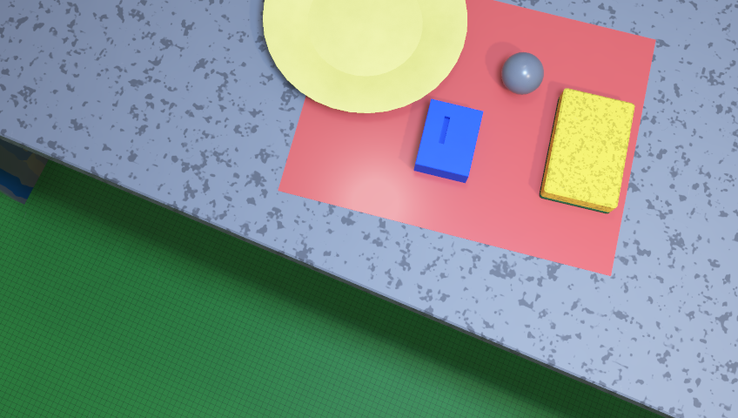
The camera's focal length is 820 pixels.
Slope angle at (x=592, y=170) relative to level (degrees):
0 degrees
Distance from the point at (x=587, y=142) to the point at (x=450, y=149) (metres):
0.136 metres
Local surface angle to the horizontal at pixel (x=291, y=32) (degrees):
17 degrees
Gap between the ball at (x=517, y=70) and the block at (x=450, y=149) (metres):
0.038 metres
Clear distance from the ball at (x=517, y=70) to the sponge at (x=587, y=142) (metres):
0.023 metres
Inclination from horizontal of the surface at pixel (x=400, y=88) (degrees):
15 degrees
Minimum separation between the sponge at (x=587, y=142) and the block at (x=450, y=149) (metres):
0.074 metres
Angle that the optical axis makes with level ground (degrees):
76 degrees
